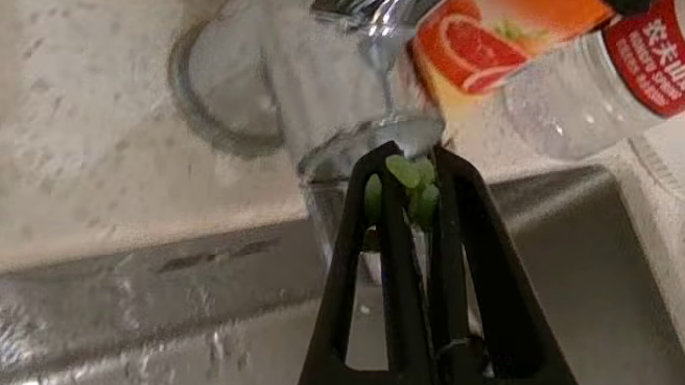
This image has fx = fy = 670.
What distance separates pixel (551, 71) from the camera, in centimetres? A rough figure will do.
about 29 cm

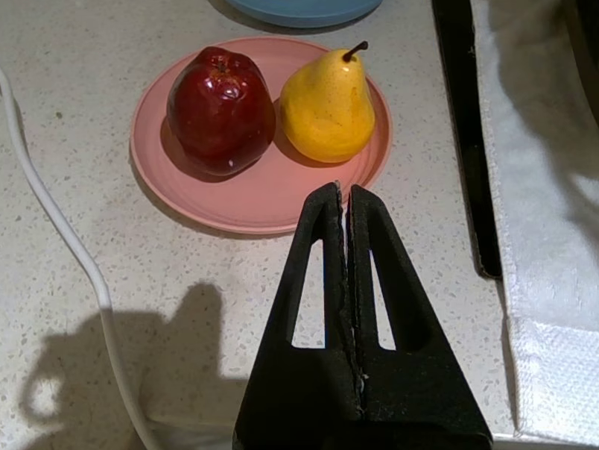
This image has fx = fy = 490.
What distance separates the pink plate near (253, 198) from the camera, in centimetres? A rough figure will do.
about 36 cm

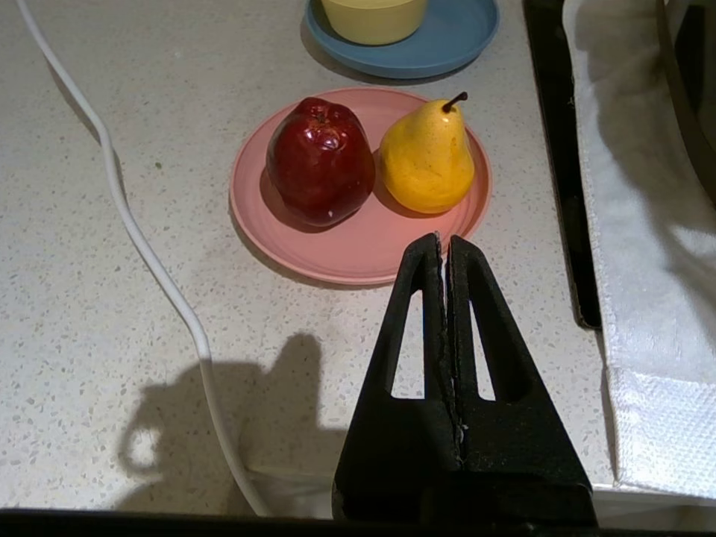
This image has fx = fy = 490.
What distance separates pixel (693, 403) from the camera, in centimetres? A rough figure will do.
about 29 cm

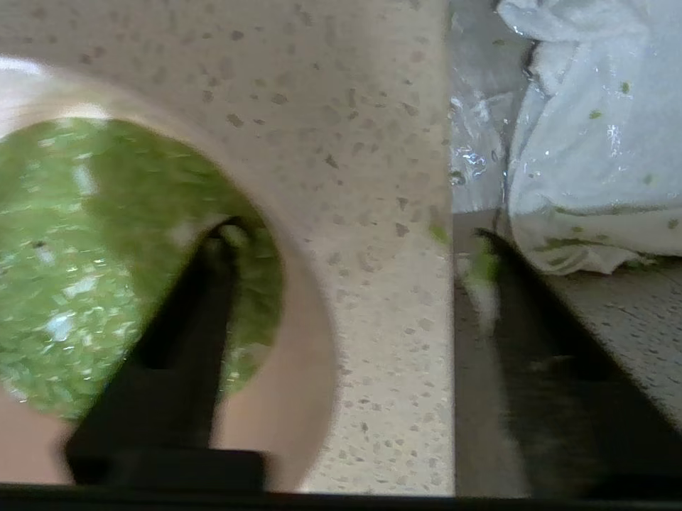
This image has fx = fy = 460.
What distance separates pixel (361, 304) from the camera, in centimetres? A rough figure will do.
about 15 cm

